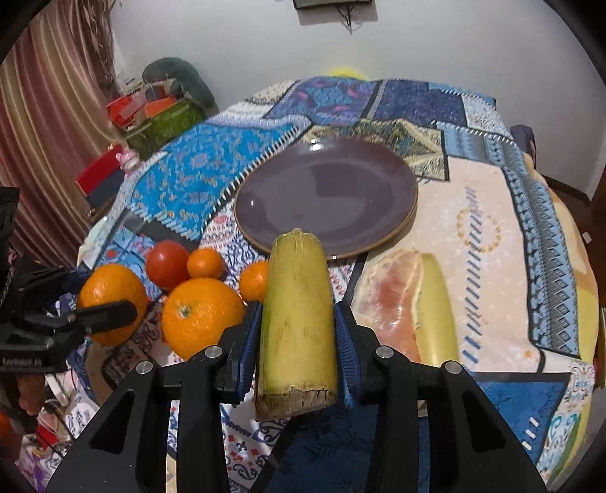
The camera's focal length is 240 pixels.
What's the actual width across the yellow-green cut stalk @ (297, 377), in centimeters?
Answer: About 3.1 centimeters
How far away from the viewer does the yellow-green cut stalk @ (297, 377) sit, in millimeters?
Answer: About 74 millimeters
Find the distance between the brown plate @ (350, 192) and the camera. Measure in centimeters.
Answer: About 23.5 centimeters
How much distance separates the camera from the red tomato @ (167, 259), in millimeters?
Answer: About 186 millimeters
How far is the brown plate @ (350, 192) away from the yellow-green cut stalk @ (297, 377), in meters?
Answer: About 0.201 meters
